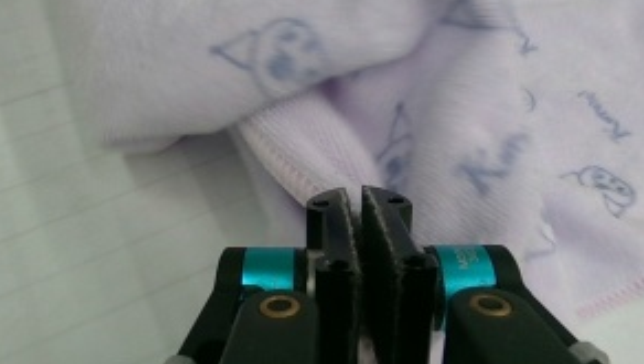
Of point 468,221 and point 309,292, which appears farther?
point 468,221

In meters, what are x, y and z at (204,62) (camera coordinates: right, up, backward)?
(-0.038, 0.038, -0.156)

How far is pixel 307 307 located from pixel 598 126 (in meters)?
0.179

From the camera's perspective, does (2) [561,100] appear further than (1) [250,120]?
Yes

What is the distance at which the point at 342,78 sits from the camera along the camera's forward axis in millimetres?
167

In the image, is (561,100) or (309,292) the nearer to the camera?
(309,292)

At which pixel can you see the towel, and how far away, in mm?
(455, 113), 130 mm

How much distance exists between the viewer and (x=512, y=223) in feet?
0.374

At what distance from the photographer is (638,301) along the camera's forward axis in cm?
16.5

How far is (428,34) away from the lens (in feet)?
0.521

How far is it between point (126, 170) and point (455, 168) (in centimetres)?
11.6

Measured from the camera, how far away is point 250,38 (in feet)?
0.506

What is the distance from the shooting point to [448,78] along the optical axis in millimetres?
141

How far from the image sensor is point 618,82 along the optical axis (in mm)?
214

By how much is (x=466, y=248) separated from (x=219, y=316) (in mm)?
46

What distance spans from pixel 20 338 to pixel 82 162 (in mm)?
65

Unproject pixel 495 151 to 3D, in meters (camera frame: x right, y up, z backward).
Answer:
(0.043, 0.008, -0.122)

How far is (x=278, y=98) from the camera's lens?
15.6 centimetres
